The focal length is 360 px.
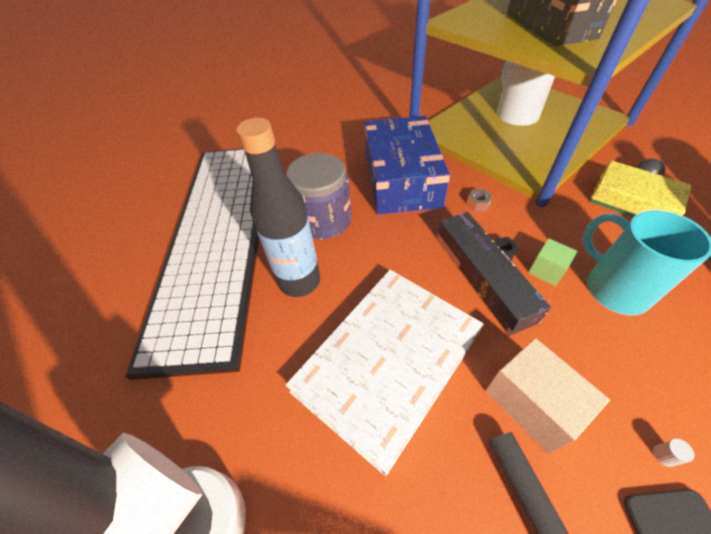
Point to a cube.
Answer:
(553,262)

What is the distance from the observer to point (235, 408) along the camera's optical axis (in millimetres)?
398

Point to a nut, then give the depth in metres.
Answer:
(481, 198), 0.576 metres

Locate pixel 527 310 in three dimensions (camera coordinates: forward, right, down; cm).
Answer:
(41.1, 19.7, 4.9)

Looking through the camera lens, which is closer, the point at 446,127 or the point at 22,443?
the point at 22,443

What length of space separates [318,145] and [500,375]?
1.735 feet

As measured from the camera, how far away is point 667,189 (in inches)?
20.68

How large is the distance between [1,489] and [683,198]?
745 mm

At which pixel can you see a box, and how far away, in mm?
[492,274], 443 mm

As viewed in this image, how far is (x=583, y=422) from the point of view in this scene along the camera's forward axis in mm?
313

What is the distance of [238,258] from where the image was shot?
1.667ft

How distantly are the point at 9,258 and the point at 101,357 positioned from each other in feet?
0.904

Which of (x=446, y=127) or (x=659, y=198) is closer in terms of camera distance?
(x=659, y=198)

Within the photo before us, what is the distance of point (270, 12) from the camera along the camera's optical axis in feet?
3.809

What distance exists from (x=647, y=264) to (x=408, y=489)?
33.8cm

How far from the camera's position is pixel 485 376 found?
40.5 cm

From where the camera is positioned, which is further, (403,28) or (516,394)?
(403,28)

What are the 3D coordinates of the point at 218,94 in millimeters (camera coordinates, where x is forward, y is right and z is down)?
(839, -321, -402)

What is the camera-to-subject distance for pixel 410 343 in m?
0.410

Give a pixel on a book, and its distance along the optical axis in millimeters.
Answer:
(385, 368), 393 millimeters

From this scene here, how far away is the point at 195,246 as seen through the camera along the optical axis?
1.723 feet
